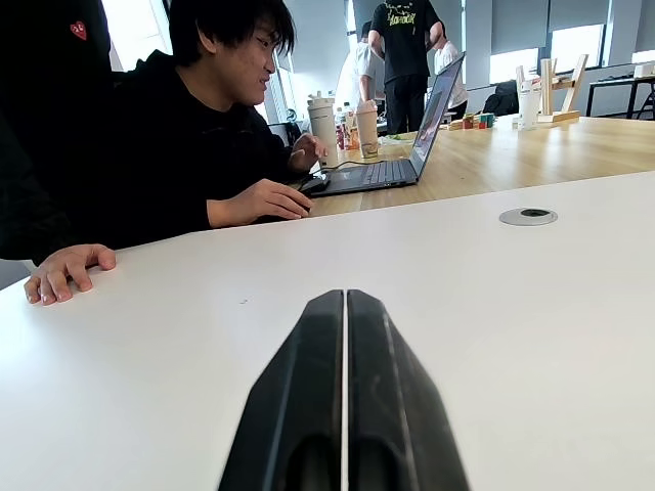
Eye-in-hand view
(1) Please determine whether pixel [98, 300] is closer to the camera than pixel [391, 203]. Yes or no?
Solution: yes
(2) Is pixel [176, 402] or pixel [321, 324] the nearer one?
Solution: pixel [321, 324]
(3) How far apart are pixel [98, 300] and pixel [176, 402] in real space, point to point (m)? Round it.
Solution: 0.25 m
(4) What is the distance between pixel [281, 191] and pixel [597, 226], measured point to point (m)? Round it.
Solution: 0.46 m
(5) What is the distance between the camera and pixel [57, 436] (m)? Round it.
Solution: 0.19 m
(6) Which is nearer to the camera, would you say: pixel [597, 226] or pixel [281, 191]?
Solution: pixel [597, 226]
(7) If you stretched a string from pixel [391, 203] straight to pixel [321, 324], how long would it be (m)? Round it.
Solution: 0.50 m
